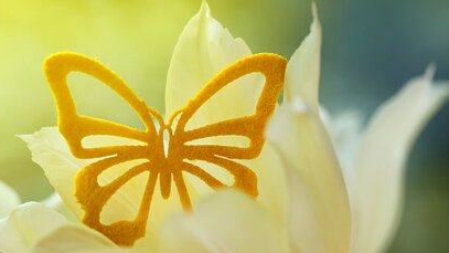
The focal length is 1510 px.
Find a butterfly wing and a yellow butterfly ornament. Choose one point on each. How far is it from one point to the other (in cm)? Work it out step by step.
Butterfly wing: pixel (106, 153), depth ≈ 33.0 cm
Yellow butterfly ornament: pixel (154, 140), depth ≈ 33.1 cm
Difference in the image plane ≈ 1.1 cm
Depth difference = 33.1 - 33.0 = 0.1 cm
Total distance = √(difference in the image plane² + depth difference²) = √(1.1² + 0.1²) = 1.1 cm
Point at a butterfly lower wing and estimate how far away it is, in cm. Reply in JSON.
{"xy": [105, 193], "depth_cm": 32.9}
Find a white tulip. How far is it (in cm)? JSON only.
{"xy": [223, 223], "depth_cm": 29.6}
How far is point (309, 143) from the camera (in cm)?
30.4
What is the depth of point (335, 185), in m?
0.31
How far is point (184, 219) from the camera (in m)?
0.29
